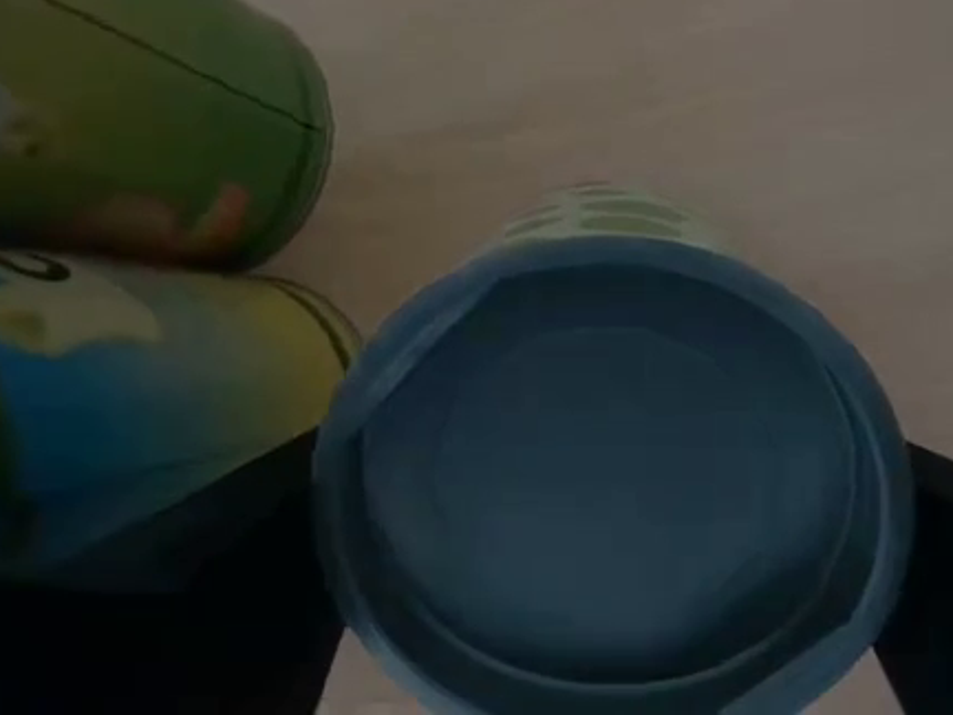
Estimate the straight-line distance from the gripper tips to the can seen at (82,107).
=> That's about 9.6 centimeters.
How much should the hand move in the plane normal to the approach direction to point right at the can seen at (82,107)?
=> It's 8.1 centimeters to the left and 5.0 centimeters up.
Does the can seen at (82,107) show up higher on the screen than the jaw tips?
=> Yes.
